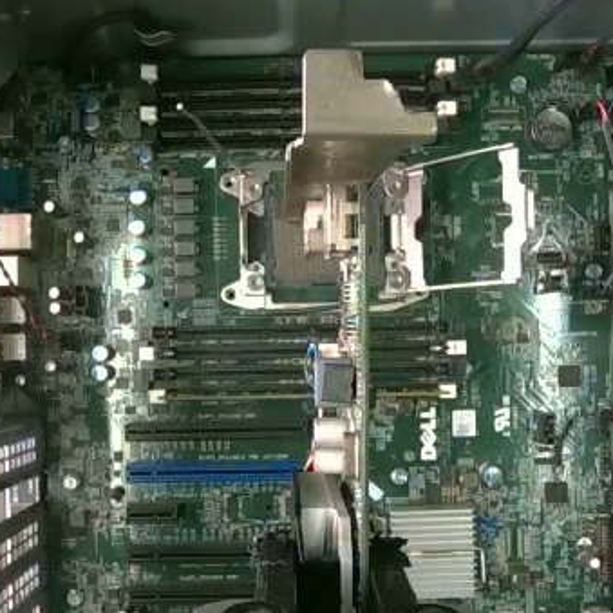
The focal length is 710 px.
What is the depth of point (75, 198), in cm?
35.9
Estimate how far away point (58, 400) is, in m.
0.36
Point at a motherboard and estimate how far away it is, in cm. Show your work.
Location: (187, 297)
Edge pixels: (36, 352), (609, 343)
Size in pixels = √((609 − 36)² + (352 − 343)²) = 573 px
Actual size ≈ 28.7 cm
Depth = focal length × actual size ÷ size in pixels = 710 × 28.7 ÷ 573 = 35.6 cm
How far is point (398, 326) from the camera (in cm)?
35.2
